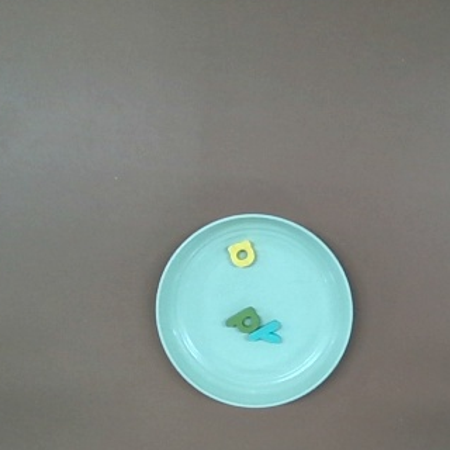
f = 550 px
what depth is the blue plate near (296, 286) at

0.56 m

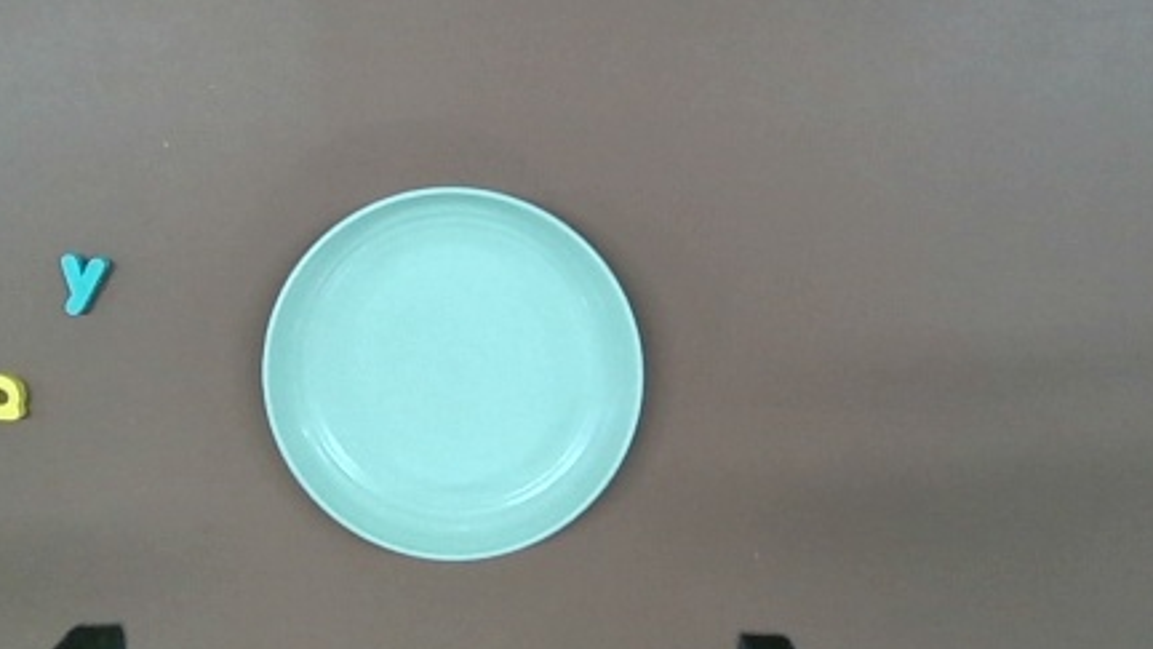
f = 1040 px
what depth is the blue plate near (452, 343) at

0.56 m

